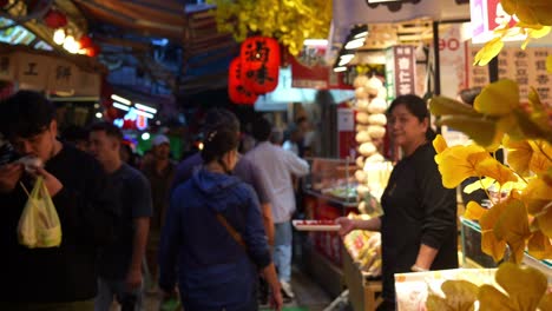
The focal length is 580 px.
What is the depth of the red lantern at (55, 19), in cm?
861.7
